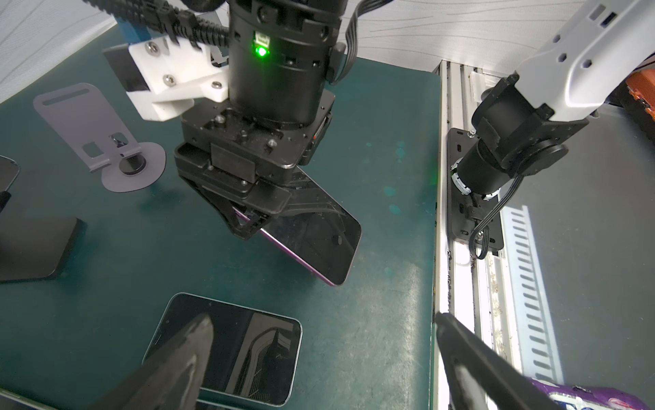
If the hand sits mid-frame, which side of it, left or right, has more room to spare because of the empty purple phone stand at (102, 142)?
Answer:
right
Sorting the image centre and the empty purple phone stand at (102, 142) by x ascending, which comes first, the centre or the object?
Answer:
the object
